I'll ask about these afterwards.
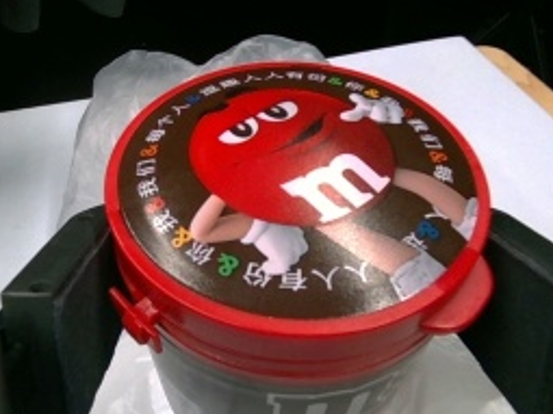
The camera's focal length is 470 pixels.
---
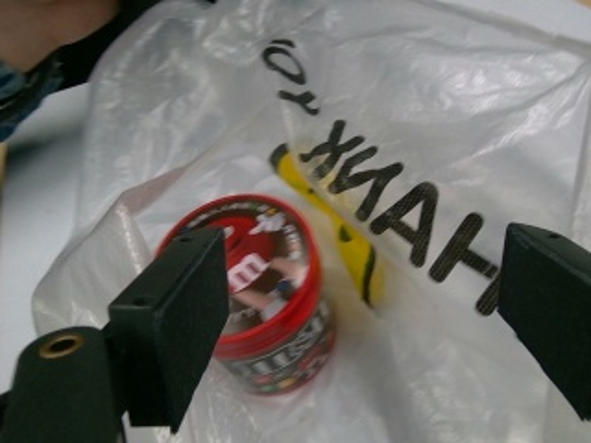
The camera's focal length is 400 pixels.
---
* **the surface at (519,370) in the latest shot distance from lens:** 17.5 cm
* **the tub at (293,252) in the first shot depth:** 6.0 cm
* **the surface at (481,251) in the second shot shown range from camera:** 21.0 cm
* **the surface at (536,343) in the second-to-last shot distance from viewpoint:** 7.2 cm
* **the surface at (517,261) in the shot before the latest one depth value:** 7.2 cm
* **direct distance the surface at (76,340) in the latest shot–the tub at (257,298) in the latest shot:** 7.9 cm
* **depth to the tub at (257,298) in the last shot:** 14.2 cm
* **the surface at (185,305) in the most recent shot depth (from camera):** 7.7 cm
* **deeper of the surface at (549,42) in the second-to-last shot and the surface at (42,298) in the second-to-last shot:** The surface at (549,42) in the second-to-last shot
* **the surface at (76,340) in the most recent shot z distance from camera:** 6.6 cm
